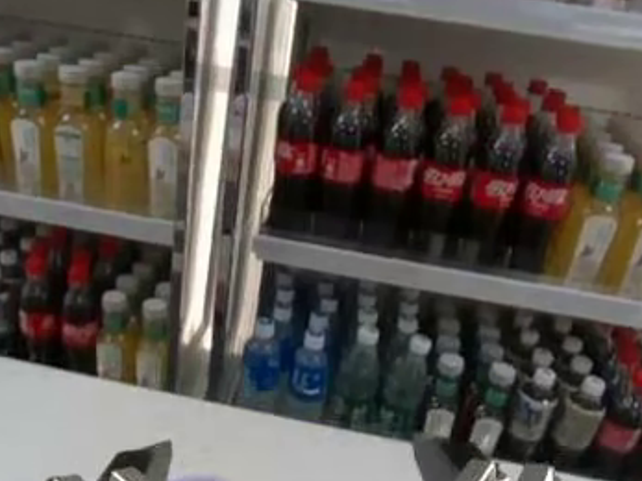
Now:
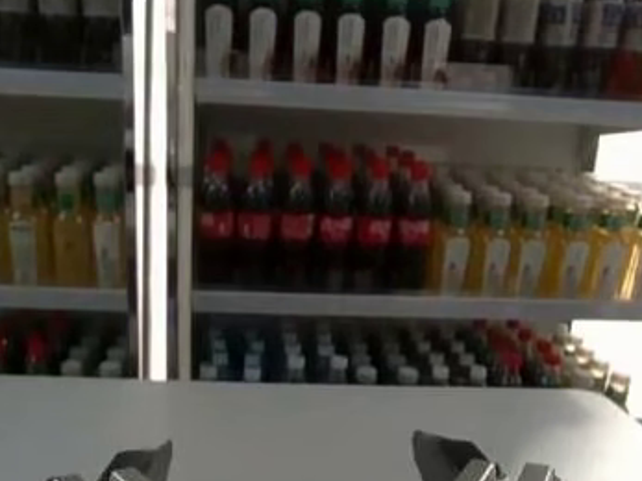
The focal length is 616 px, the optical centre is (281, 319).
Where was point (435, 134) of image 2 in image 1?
[599, 70]
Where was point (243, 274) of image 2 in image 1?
[319, 223]
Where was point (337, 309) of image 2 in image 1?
[429, 283]
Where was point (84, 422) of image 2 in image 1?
[4, 451]
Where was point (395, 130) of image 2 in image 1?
[545, 59]
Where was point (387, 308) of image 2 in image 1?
[491, 291]
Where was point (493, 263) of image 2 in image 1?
out of view
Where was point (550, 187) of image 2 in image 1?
out of view
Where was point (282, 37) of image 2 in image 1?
out of view
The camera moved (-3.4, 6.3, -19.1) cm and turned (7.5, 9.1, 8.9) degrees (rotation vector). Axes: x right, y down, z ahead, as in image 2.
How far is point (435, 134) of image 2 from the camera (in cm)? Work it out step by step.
In image 1: (599, 70)
Lens distortion: small
Without the rotation = (599, 70) rotated by (-7.5, -9.1, -8.9) degrees = (442, 137)
Disparity in x = 442 - 435 = 7 px, too small to triangulate
Estimated depth ~ 137.5 cm
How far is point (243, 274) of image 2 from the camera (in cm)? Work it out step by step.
In image 1: (319, 223)
Lens distortion: small
Without the rotation = (319, 223) rotated by (-7.5, -9.1, -8.9) degrees = (212, 307)
Disparity in y = 307 - 274 = 33 px
Pixels from centre = 307 - 319 = -12 px
Depth = (focal length * move down - pixels from centre * move ahead) / disparity = (616 * 6.3 - (-12) * (-19.1)) / 33 = (3880.8 - 229.2) / 33 = 3651.6 / 33 = 110.7 cm
